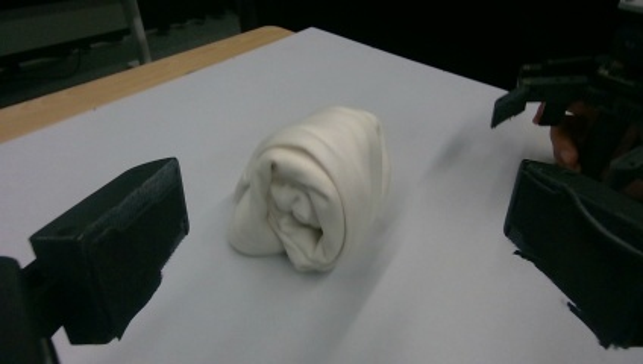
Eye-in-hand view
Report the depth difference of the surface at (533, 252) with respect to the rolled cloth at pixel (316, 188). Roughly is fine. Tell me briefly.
Looks like -10 cm.

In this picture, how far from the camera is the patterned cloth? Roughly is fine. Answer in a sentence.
I can't spot any patterned cloth.

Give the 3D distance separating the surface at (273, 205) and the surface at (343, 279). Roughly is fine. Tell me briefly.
Best guess: 8 cm.

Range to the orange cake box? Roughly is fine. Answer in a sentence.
I don't see an orange cake box.

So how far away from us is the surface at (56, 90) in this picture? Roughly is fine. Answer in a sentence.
I'd say 156 cm.

